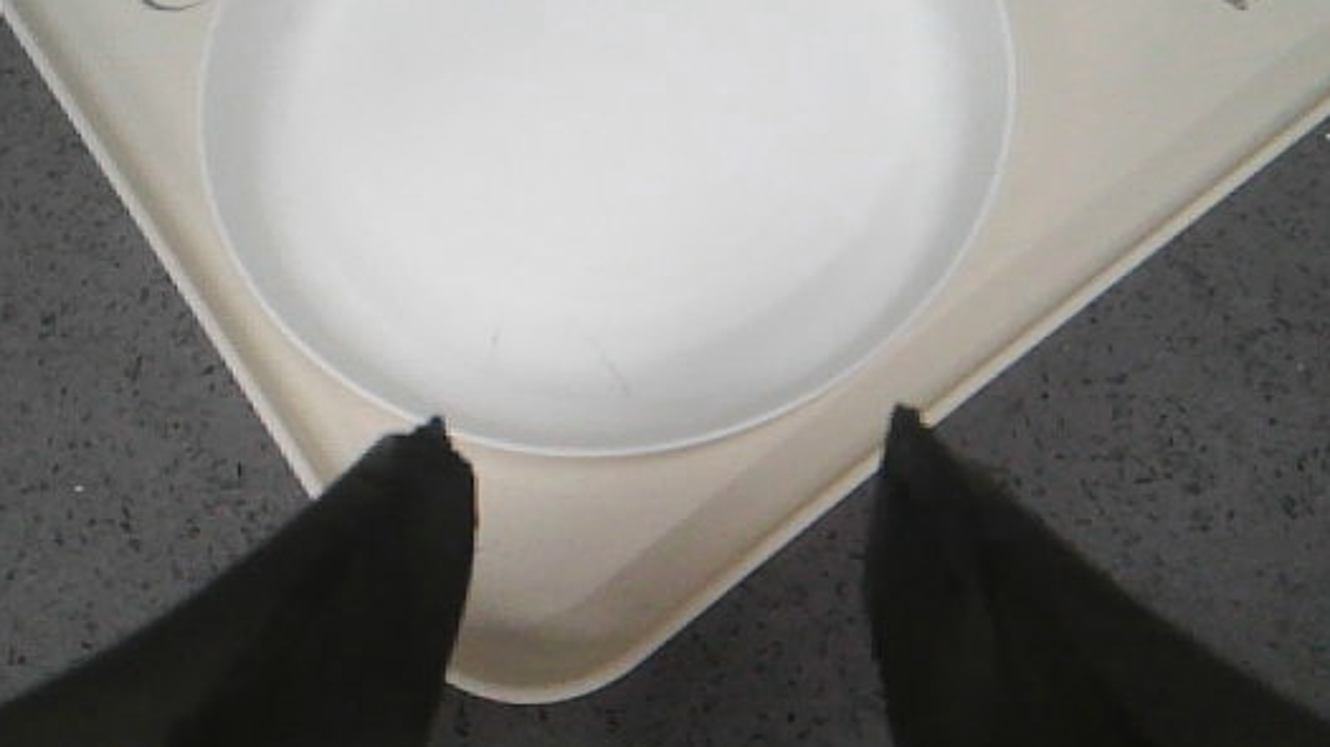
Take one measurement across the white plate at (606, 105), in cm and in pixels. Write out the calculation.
Actual size ~ 18.3 cm
Opposite edges: (203, 101), (1009, 101)
Size in the image = 1009 - 203 = 806 px
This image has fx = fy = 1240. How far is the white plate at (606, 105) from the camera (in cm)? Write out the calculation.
Depth = focal length * actual size / size in the image = 1240 * 18.3 / 806 = 28.2 cm
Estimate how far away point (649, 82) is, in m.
0.30
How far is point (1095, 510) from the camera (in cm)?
25.6
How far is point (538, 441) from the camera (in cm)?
25.5
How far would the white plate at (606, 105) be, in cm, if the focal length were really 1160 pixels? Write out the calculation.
Depth = focal length * actual size / size in the image = 1160 * 18.3 / 806 = 26.3 cm
